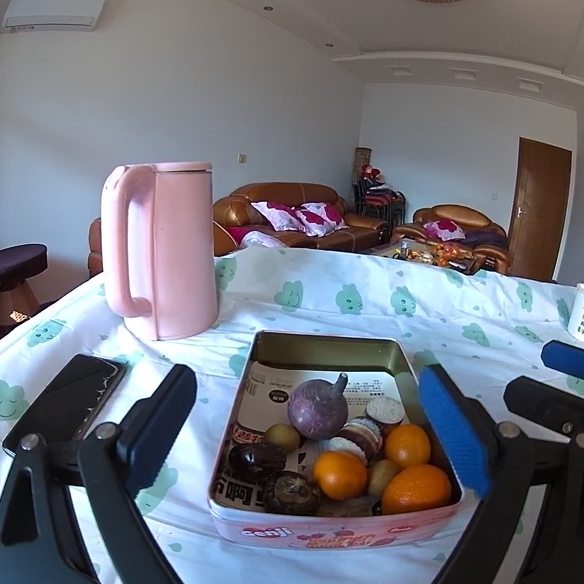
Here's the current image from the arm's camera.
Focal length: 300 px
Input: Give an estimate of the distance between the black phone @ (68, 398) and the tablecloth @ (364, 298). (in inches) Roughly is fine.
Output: around 17in
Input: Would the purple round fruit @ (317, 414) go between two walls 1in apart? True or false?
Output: false
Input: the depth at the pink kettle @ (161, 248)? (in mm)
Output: around 313mm
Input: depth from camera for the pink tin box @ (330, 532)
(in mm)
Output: around 123mm
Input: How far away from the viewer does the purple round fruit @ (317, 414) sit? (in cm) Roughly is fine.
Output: around 21cm
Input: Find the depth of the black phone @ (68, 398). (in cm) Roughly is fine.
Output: around 20cm
